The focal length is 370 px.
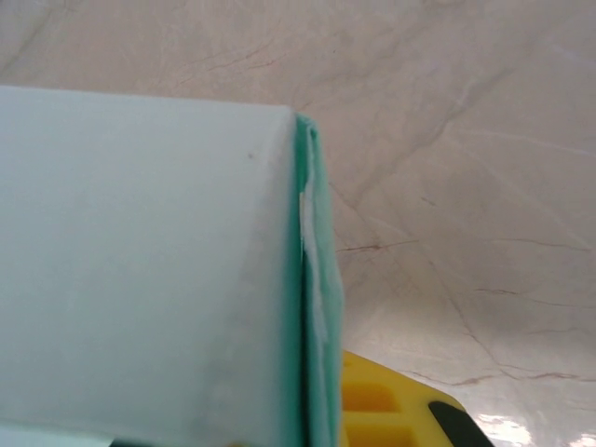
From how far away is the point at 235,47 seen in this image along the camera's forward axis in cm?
14.6

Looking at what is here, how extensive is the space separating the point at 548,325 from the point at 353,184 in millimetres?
75

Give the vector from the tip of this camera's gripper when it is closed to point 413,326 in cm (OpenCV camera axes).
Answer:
(4.0, 0.0, 3.3)

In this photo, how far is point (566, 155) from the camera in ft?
0.353

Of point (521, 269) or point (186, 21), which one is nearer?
point (521, 269)

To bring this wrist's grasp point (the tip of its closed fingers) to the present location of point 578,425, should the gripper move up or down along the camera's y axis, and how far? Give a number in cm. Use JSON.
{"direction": "down", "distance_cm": 2.6}

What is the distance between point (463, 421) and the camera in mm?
57

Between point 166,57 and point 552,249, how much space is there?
164 mm

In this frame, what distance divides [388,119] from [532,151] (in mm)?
45

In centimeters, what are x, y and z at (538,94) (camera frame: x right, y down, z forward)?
(7.4, -3.9, 10.9)

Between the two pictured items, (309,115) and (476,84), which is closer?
(476,84)

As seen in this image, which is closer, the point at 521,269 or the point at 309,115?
the point at 521,269

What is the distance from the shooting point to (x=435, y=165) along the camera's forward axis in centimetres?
12.1

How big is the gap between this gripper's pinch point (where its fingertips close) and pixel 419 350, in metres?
0.054

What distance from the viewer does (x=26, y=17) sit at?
7.45 inches

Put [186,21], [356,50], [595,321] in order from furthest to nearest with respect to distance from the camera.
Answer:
[186,21]
[356,50]
[595,321]

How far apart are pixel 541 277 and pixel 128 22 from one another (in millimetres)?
194

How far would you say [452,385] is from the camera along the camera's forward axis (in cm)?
12.2

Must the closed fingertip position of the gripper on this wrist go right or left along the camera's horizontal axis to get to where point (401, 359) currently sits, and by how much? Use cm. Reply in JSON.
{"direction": "right", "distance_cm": 3.7}

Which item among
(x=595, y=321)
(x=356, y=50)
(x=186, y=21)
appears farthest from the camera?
(x=186, y=21)

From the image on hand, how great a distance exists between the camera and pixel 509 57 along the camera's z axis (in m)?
0.112

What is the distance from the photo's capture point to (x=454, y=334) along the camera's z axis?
121mm

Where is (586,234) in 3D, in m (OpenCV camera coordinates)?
(0.086, 0.003, 0.107)

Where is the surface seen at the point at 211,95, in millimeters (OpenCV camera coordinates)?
(-34, -54, 151)

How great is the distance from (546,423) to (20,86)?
0.274 meters

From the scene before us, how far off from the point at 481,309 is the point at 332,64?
0.323 feet

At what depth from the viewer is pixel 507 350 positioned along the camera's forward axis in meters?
0.116
